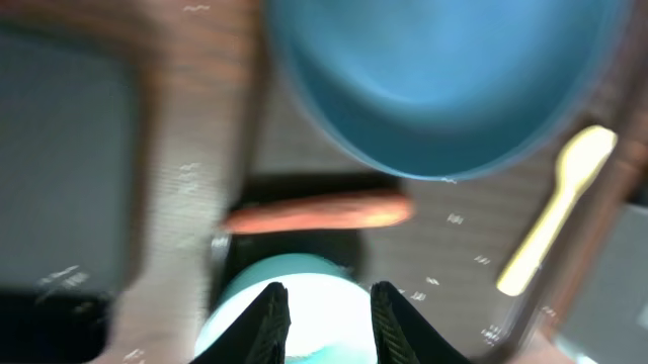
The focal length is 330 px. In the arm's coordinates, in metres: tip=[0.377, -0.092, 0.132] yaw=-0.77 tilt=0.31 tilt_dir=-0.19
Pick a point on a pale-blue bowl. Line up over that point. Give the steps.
Pale-blue bowl: at (437, 82)
Spot straight below the gripper: (273, 175)
Error right in the image: about 0.114 m
Error up in the image: about 0.062 m
Image right, in the arm's axes = (cos(yaw), sin(yaw)) = (cos(-0.77), sin(-0.77)) = (0.718, -0.696)
Image up, in the arm's axes = (-sin(yaw), cos(yaw)) = (0.696, 0.718)
Move = error right * image right + error up * image up = 0.114 * (0.718, -0.696) + 0.062 * (0.696, 0.718) = (0.125, -0.035) m
Goal = tip + move = (0.377, -0.092) + (0.125, -0.035) = (0.502, -0.127) m
Length of the move = sqrt(0.125^2 + (-0.035)^2) = 0.130 m
Lined up to begin with (within 0.02 m)? 0.130 >= 0.02, so no
